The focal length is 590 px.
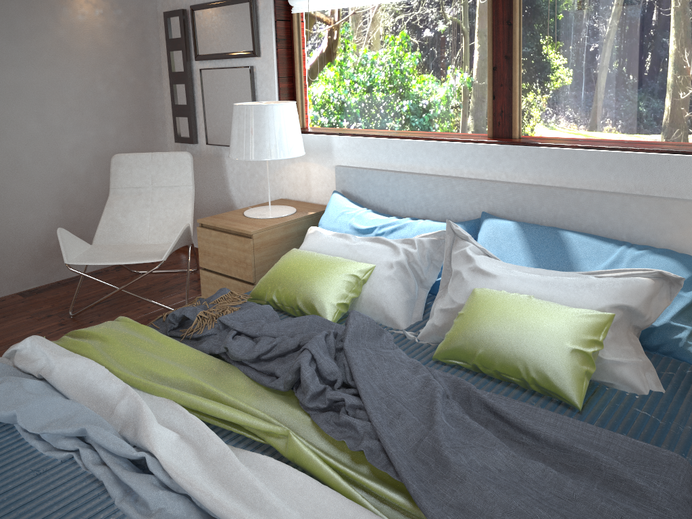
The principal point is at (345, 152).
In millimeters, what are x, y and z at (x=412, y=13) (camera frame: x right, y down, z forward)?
(334, -699, 2959)

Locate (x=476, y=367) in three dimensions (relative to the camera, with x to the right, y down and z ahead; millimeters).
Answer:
(401, 661, 1810)

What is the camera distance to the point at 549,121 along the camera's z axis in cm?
257

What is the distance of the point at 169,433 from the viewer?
4.83ft

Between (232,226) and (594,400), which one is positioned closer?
(594,400)

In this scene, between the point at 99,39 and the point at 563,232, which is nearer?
the point at 563,232

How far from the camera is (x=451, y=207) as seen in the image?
9.00ft

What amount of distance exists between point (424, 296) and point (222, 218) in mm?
1230

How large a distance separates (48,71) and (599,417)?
135 inches

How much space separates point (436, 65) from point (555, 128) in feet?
2.17

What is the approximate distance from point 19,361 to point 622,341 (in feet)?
6.21

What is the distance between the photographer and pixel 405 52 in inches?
119

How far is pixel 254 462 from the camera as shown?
1385mm

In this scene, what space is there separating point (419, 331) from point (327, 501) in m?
0.96

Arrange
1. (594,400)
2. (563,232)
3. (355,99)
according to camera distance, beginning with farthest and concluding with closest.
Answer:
1. (355,99)
2. (563,232)
3. (594,400)

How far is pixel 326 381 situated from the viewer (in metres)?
1.57

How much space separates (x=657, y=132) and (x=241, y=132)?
6.10 feet

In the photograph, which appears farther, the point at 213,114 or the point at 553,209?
the point at 213,114

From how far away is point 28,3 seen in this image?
3.50 m

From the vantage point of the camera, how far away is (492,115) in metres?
2.74

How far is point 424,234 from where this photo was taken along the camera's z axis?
2.42 meters

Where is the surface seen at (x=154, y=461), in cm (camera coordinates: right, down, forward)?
(-44, 70, 134)

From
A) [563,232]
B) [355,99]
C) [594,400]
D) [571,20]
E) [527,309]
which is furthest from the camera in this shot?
[355,99]
